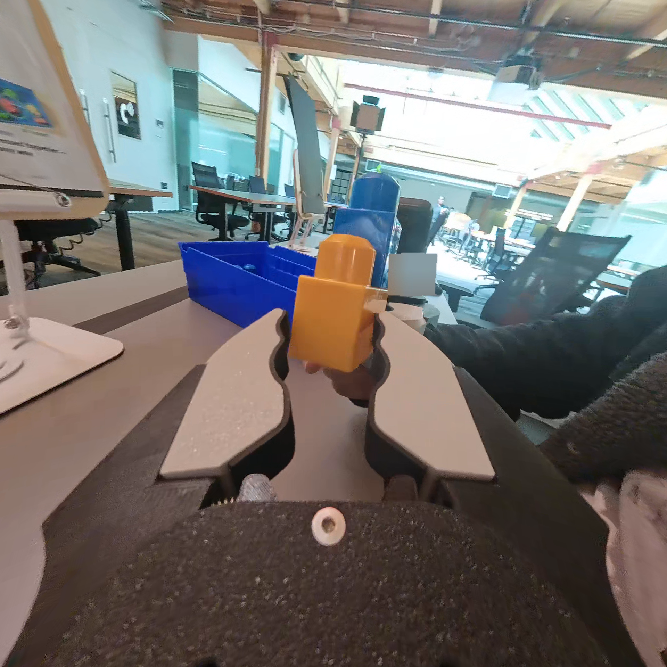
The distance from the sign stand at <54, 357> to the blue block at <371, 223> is 38.2 cm.
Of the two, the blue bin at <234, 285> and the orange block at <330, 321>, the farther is the blue bin.
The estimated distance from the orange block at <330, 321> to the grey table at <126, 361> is 32.8 cm.
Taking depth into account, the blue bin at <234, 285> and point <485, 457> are 42.8 cm apart.
